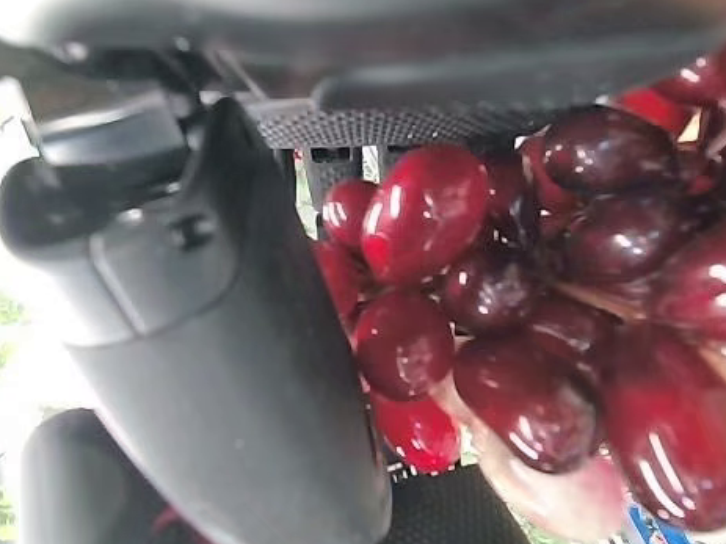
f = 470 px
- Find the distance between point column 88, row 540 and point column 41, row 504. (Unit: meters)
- 0.012 m
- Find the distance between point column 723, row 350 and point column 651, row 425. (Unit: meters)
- 0.019 m
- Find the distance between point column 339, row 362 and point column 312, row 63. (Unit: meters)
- 0.043 m
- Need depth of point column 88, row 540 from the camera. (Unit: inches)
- 3.1 in
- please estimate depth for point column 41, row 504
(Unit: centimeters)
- 8.1 cm
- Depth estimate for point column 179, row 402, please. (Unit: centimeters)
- 6.1 cm
